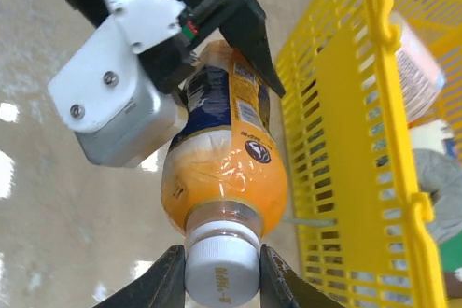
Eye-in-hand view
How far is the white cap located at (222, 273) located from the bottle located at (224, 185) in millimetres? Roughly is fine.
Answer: Looks like 41 mm.
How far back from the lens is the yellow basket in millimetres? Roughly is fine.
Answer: Depth: 397 mm.
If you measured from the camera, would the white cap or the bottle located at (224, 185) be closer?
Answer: Pretty sure it's the white cap.
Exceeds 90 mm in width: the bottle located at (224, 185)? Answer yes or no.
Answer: No.
